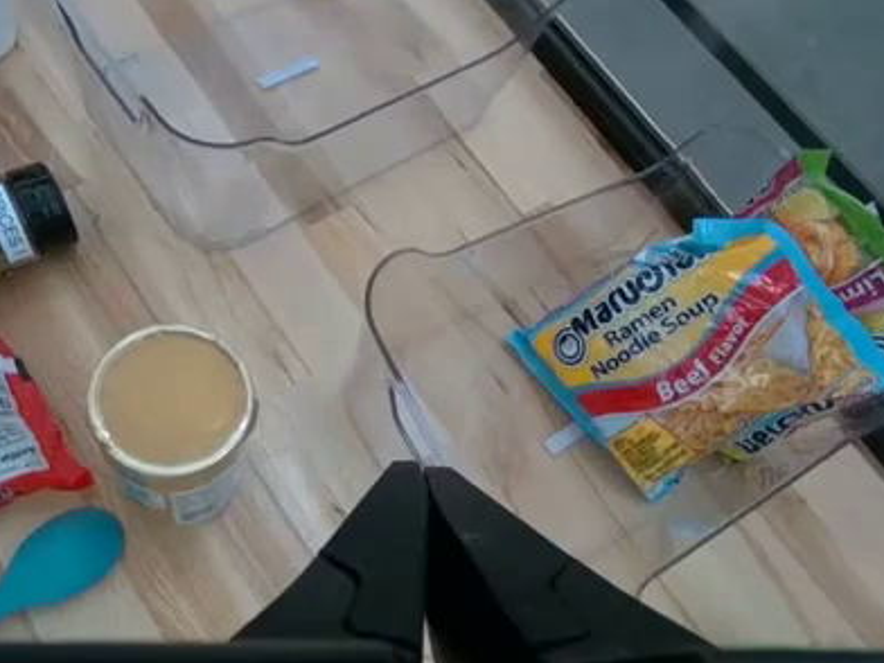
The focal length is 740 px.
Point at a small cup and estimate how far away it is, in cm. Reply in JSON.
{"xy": [188, 488], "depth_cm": 27.2}
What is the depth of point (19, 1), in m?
0.453
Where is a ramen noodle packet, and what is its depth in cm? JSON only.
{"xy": [709, 341], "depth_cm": 34.8}
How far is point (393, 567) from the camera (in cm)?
7.2
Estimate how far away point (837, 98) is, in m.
1.980
